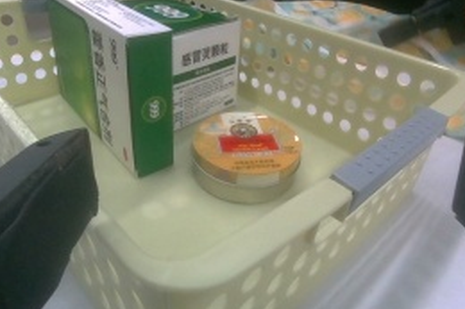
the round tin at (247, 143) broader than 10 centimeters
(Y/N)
N.
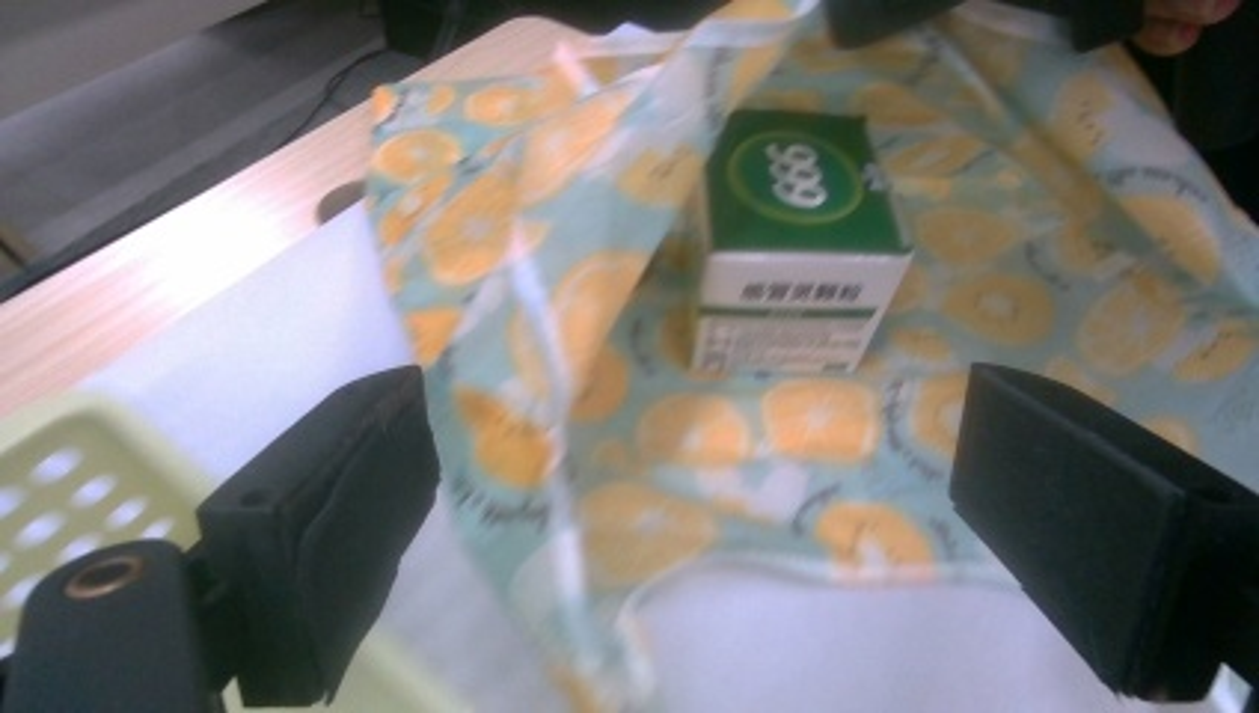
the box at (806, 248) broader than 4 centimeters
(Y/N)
Y.
